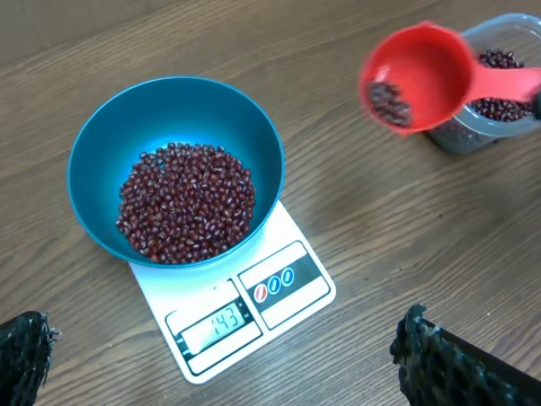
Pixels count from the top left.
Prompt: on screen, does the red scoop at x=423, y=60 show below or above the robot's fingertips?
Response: above

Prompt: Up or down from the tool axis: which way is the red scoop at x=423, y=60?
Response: up

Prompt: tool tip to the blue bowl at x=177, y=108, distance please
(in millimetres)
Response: approx 277 mm

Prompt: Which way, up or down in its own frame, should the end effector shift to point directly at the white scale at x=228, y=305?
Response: down

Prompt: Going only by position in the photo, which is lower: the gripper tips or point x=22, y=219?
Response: the gripper tips

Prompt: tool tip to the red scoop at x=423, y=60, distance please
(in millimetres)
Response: approx 212 mm

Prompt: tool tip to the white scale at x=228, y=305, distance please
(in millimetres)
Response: approx 232 mm

